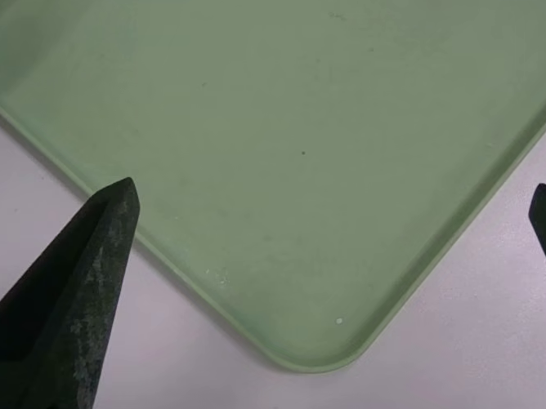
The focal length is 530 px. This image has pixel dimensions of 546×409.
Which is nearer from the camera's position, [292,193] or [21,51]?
[292,193]

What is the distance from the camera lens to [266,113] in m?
0.28

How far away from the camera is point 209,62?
0.940 feet

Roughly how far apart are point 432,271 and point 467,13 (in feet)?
0.47

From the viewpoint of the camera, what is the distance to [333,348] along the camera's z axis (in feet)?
0.84

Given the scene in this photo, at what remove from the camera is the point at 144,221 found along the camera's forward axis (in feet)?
0.89

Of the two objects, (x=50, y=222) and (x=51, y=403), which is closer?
(x=51, y=403)

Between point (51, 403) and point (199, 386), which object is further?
point (199, 386)

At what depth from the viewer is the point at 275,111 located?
280 millimetres

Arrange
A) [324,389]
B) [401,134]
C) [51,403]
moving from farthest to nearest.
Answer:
[401,134]
[324,389]
[51,403]

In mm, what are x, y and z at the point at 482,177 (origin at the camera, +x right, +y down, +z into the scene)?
(109, -14, 269)

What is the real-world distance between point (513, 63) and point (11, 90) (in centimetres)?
27.0

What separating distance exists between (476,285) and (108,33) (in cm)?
23.6

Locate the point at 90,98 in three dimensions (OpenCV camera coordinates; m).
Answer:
(-0.097, -0.056, 0.285)

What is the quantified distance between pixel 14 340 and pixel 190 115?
215 mm

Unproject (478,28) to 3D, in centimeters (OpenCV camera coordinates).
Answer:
(11.3, -9.6, 28.5)

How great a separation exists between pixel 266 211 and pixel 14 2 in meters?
0.18

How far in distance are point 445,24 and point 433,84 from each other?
3.6 centimetres

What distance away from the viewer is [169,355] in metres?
0.26

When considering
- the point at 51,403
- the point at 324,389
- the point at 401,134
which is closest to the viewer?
the point at 51,403

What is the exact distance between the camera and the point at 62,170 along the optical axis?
0.27 m

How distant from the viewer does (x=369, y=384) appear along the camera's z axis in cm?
25.3

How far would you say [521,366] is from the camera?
0.826 feet
